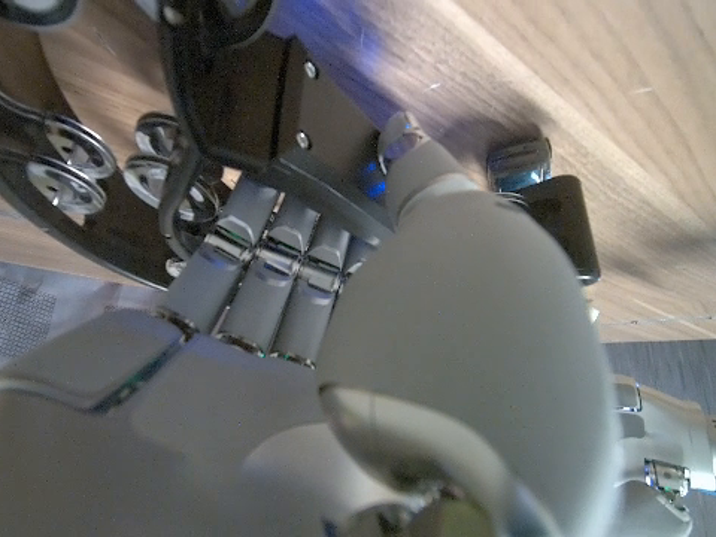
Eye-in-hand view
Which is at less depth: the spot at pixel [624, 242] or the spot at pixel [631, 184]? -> The spot at pixel [631, 184]
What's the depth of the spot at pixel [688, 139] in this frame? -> 7.7 inches
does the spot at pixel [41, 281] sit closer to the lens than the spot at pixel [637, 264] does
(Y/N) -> N
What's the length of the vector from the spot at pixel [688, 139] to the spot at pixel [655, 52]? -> 2.9 inches
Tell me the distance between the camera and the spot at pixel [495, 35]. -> 5.4 inches
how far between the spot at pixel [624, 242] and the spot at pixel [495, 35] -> 10.2 inches
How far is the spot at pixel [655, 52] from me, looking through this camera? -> 5.8 inches
